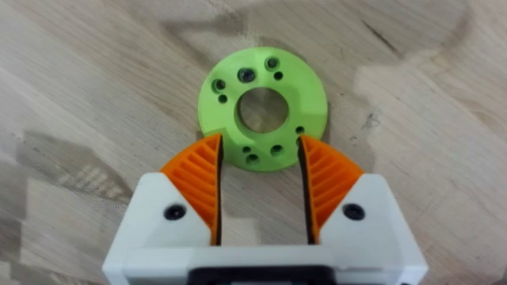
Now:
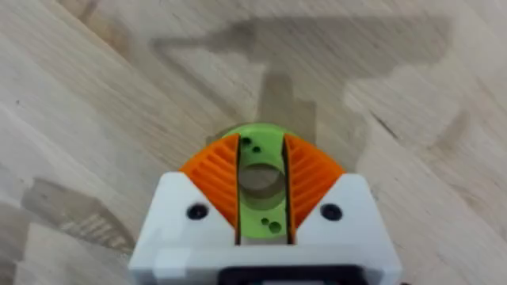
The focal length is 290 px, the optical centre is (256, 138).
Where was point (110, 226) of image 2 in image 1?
[105, 176]
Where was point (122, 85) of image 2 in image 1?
[97, 21]
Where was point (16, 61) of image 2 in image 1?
out of view
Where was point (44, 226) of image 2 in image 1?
[41, 181]
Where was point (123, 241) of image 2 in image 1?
[120, 191]
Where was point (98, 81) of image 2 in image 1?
[72, 18]
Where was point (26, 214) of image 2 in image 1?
[22, 170]
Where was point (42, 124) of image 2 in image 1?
[23, 72]
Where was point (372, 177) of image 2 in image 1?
[371, 98]
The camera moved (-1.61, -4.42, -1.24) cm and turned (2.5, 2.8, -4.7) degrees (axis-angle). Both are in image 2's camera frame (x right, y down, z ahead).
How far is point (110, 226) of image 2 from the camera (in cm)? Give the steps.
In image 1: (105, 176)
Lens distortion: small
With the camera's turn undone = (105, 176) rotated by (-2.5, -2.8, 4.7) degrees = (82, 177)
Disparity in y = 177 - 226 = -49 px
Pixels from centre = 177 - 138 = 39 px
Depth = (focal length · move down - pixels from centre · move ahead) / disparity = (290 · (-4.42) - 39 · (-1.24)) / (-49) = (-1281.8 - (-48.36)) / (-49) = -1233.44 / (-49) = 25.2 cm
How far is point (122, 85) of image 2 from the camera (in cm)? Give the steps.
In image 1: (97, 21)
Lens distortion: small
With the camera's turn undone = (97, 21) rotated by (-2.5, -2.8, 4.7) degrees = (91, 19)
Disparity in y = 19 - 85 = -66 px
Pixels from centre = 19 - 138 = -119 px
Depth = (focal length · move down - pixels from centre · move ahead) / disparity = (290 · (-4.42) - (-119) · (-1.24)) / (-66) = (-1281.8 - 147.56) / (-66) = -1429.36 / (-66) = 21.7 cm
